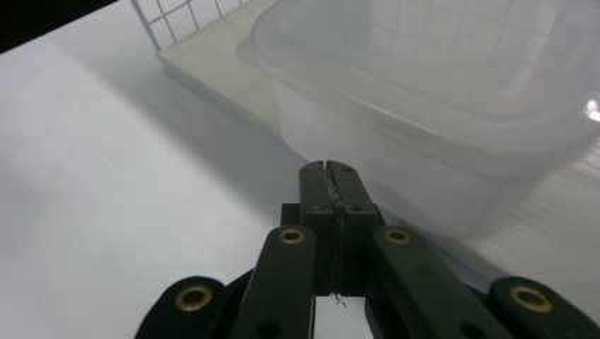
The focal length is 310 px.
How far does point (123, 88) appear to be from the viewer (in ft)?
0.822

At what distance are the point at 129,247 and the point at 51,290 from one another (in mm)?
40

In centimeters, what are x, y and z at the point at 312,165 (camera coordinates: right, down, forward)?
(0.5, -0.1, 11.9)

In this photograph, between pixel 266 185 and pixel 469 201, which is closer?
pixel 469 201

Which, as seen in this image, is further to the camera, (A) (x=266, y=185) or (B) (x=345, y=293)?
(A) (x=266, y=185)

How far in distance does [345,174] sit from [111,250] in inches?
5.37

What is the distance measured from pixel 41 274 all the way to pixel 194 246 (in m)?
0.081

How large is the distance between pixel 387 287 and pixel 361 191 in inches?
1.26

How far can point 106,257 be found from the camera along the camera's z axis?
0.528 feet

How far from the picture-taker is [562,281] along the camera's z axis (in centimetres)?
11.4

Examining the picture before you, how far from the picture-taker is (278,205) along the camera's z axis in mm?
168

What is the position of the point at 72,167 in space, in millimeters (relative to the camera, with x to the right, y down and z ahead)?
(-151, -1, 203)

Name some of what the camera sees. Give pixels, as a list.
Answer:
- container (439, 106)

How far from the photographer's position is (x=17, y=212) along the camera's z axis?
0.610 ft

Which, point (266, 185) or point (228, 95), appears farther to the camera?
point (228, 95)

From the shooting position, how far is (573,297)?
0.111 metres

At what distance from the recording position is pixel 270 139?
19.8 centimetres

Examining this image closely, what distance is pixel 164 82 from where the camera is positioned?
0.249m
